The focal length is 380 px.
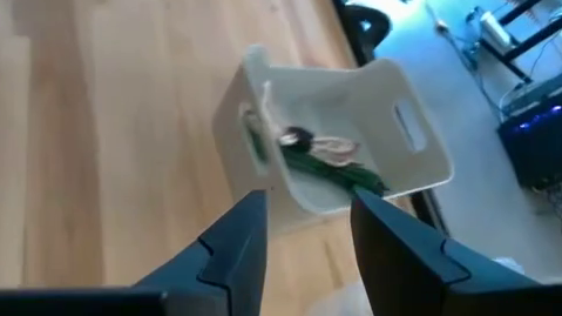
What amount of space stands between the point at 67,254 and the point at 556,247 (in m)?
2.868

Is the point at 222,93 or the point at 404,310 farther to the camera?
the point at 222,93

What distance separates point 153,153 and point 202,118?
0.193 ft

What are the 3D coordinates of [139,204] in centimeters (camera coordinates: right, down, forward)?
(-10.2, 3.3, 27.1)

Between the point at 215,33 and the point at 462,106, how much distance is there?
8.276ft

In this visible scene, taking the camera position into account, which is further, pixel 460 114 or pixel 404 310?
pixel 460 114

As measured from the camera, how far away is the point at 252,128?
279 millimetres

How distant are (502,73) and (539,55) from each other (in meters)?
0.350

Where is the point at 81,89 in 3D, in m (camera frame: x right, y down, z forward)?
(-0.152, -0.052, 0.284)

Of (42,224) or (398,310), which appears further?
(42,224)

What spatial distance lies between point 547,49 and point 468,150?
5.137 ft

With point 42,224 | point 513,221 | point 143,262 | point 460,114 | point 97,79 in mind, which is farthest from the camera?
point 460,114

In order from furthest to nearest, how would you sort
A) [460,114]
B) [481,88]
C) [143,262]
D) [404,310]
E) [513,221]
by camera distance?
[481,88]
[460,114]
[513,221]
[143,262]
[404,310]

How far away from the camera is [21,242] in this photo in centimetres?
22.5

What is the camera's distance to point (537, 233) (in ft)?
7.666

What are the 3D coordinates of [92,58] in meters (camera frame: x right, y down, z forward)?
(-0.153, -0.080, 0.300)

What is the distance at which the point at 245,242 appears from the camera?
0.242 feet

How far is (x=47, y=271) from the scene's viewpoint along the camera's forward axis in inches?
8.87

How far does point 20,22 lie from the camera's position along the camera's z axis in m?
0.280

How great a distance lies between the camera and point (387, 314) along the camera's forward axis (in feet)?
0.267

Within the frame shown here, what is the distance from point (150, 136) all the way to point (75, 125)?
0.054m

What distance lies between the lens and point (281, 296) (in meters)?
0.300

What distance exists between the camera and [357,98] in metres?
0.423
